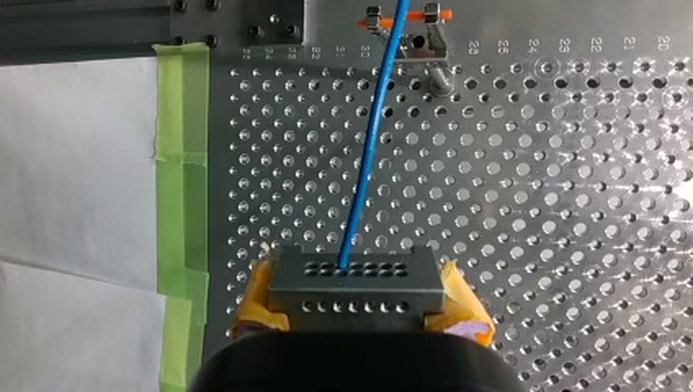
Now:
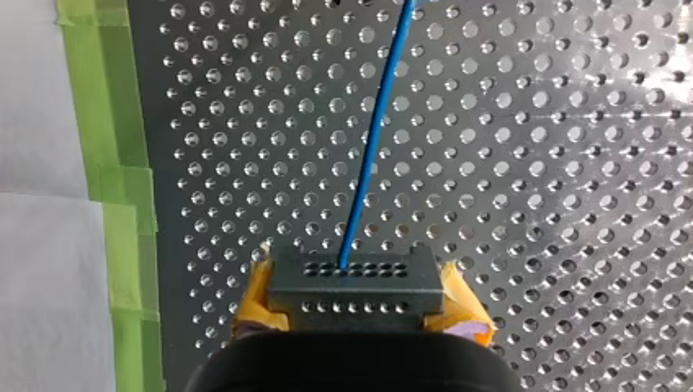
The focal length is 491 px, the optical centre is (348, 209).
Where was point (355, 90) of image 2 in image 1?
[371, 230]
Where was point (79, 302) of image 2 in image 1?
[135, 375]
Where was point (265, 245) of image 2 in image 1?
hidden
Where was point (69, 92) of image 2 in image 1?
[154, 209]
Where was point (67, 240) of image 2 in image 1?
[134, 323]
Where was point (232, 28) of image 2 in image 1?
[282, 175]
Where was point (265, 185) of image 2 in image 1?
hidden
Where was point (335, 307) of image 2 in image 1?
moved
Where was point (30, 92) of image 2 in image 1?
[124, 205]
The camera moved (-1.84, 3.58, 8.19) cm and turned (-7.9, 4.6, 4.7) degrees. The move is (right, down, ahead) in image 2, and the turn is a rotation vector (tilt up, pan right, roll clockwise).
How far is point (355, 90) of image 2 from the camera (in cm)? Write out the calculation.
In image 1: (371, 230)
Lens distortion: small
With the camera's turn undone = (371, 230) rotated by (7.9, -4.6, -4.7) degrees = (330, 162)
Shift in y = 162 - 90 = 72 px
Pixels from centre = 162 - 209 = -47 px
Depth = (focal length × move down - pixels from centre × move ahead) / shift = (491 × 3.58 - (-47) × 8.19) / 72 = (1757.78 - (-384.93)) / 72 = 2142.71 / 72 = 29.8 cm
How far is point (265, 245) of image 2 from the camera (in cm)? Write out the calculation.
In image 1: hidden, so can't triangulate
Depth ≈ 33.6 cm
